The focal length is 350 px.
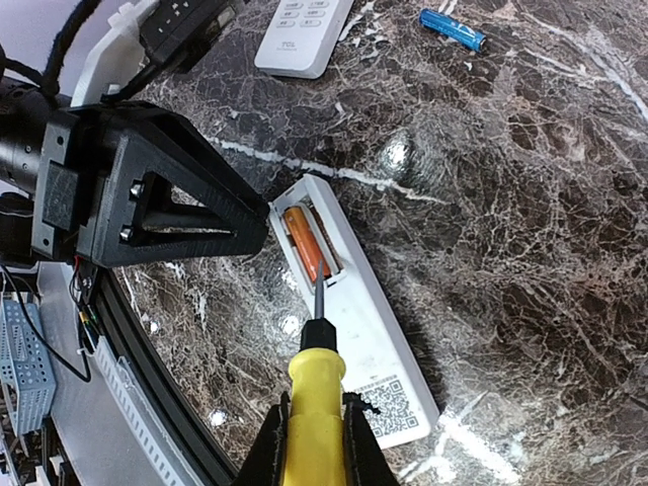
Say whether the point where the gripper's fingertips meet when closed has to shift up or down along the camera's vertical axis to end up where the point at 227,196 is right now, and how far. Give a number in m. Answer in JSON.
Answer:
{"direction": "up", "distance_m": 0.072}

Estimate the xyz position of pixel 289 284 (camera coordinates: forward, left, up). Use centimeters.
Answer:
(21.2, 1.6, -2.5)

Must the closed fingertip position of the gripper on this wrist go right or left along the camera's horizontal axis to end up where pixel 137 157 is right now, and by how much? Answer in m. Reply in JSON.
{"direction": "left", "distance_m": 0.071}

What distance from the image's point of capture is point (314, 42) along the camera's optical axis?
0.195m

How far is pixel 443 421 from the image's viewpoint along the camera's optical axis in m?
0.154

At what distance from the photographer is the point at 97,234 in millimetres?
131

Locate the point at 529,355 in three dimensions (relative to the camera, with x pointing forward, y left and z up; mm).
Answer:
(135, -100, -52)

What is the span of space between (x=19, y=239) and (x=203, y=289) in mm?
270

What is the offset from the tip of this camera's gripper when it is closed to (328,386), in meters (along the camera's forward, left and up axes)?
(0.003, -0.004, 0.010)

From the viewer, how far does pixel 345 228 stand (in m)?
0.182

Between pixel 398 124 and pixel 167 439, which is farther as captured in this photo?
pixel 167 439

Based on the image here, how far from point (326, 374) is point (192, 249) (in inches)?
3.41

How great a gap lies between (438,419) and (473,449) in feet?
0.083

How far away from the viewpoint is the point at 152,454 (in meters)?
0.292

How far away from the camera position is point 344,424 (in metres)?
0.080

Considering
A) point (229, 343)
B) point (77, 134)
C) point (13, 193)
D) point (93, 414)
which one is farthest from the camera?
point (93, 414)

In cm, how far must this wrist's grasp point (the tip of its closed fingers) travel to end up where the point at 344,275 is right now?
8.6

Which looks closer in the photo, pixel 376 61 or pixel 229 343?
pixel 376 61

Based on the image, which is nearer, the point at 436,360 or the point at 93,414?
the point at 436,360

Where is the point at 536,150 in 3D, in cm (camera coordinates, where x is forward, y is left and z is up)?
(13.9, -10.6, 4.5)

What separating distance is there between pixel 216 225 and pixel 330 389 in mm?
105

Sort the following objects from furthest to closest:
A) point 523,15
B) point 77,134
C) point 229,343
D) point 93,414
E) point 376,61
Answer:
point 93,414 → point 229,343 → point 376,61 → point 523,15 → point 77,134

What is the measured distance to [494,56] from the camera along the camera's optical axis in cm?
15.0

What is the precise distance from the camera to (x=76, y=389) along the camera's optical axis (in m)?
0.420

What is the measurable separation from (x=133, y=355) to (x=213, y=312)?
0.489 feet

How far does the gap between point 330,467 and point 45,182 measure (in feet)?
0.454

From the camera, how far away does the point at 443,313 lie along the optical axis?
0.526ft
